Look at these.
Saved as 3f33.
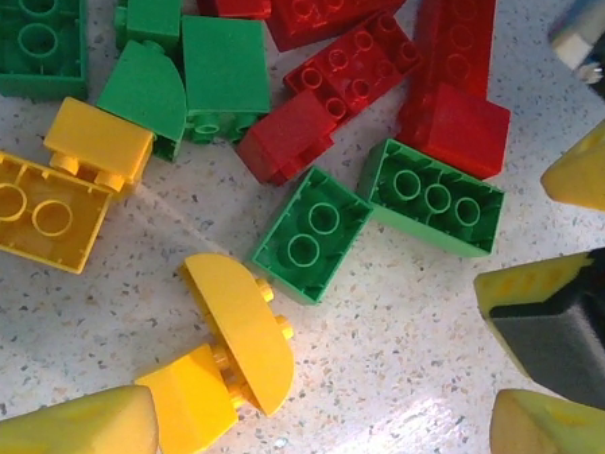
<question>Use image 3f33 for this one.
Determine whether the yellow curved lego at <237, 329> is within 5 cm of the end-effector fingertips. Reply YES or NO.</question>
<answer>NO</answer>
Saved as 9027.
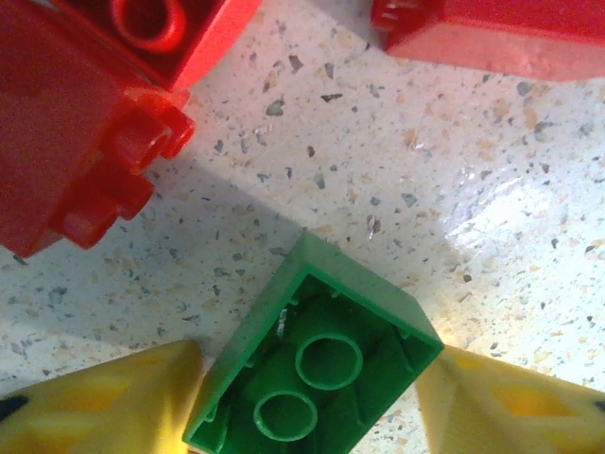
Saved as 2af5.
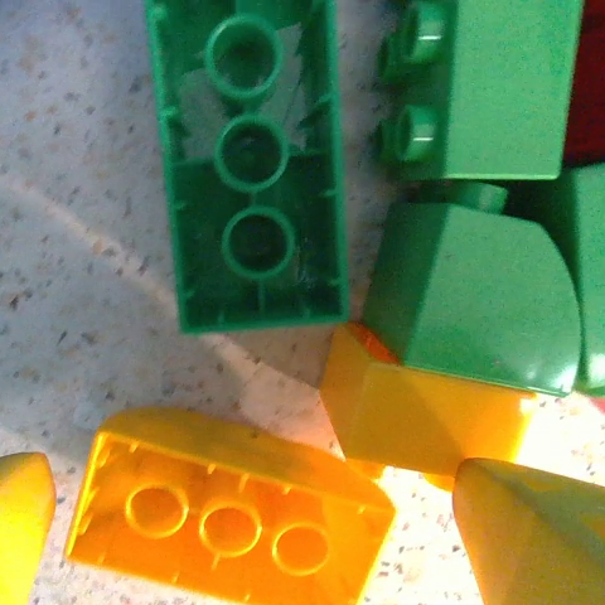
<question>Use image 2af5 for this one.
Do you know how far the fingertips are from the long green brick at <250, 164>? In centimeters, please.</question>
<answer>6.1 cm</answer>
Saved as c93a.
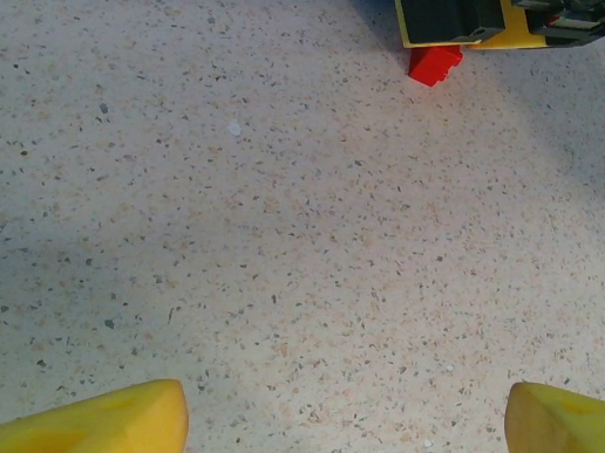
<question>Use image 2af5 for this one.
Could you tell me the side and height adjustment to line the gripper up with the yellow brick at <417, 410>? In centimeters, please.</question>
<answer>Right by 2.9 cm, up by 1.6 cm</answer>
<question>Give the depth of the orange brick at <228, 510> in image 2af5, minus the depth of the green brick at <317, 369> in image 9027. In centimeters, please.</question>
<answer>2.8 cm</answer>
